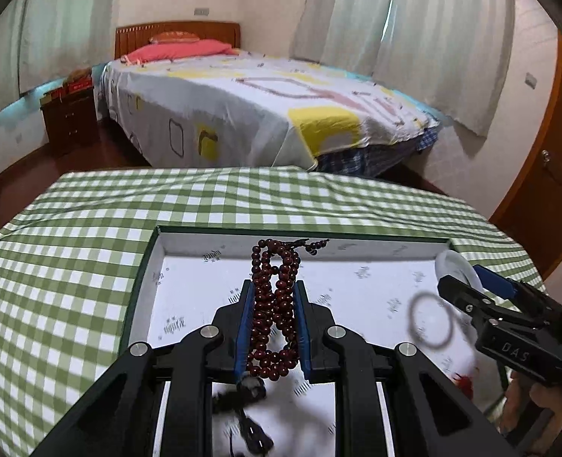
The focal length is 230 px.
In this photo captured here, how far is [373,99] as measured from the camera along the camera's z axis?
823mm

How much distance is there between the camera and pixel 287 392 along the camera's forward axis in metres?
0.135

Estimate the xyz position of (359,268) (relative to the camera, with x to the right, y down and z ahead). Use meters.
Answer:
(0.081, 0.041, 0.227)

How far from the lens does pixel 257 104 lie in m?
0.371

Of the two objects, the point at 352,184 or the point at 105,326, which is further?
the point at 352,184

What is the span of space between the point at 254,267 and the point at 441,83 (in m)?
1.612

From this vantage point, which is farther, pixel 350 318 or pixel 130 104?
pixel 130 104

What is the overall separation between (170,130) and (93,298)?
0.600 metres

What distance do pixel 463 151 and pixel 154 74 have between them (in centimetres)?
177.4

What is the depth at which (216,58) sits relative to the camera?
119.3 centimetres

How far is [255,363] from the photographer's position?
101 mm

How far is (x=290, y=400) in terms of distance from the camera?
0.431 feet

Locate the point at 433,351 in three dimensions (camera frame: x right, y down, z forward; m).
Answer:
(0.149, 0.118, 0.166)

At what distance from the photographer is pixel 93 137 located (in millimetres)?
1280

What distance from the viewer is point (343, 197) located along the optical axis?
342 millimetres

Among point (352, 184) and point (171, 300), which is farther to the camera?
point (352, 184)

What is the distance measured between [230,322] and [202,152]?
0.532 metres

